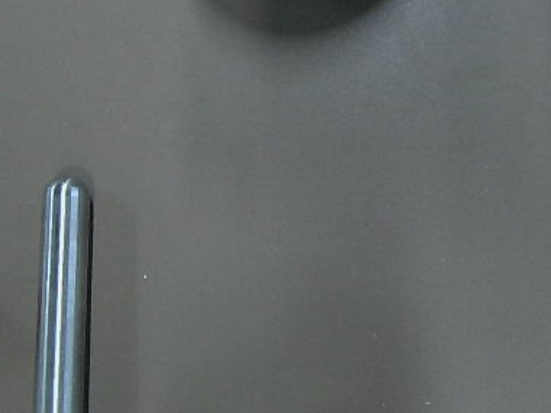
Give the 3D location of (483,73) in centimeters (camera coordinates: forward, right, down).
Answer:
(35.7, 11.3, -7.3)

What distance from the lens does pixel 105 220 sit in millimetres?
383

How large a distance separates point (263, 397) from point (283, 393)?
0.011 m

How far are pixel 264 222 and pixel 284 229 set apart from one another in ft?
0.039

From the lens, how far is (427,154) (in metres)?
0.358

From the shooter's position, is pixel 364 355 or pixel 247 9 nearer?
pixel 364 355

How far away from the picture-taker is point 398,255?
1.165 feet

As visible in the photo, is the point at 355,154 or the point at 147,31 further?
the point at 147,31

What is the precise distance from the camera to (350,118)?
1.202 feet

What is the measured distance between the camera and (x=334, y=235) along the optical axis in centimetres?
36.1

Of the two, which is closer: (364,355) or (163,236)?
(364,355)

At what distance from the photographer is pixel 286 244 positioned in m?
0.365

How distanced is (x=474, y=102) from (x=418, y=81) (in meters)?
0.032

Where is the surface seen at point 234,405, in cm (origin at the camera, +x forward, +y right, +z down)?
(36.1, -2.1, 10.4)

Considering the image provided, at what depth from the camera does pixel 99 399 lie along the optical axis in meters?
0.373

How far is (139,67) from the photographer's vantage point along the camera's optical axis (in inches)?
15.30

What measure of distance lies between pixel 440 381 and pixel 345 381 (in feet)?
0.158

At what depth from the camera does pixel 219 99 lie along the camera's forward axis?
379 millimetres

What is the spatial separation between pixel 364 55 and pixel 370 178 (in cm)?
7.0

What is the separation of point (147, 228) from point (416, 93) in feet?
0.548

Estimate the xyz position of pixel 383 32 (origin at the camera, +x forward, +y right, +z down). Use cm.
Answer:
(36.8, 6.0, -9.7)
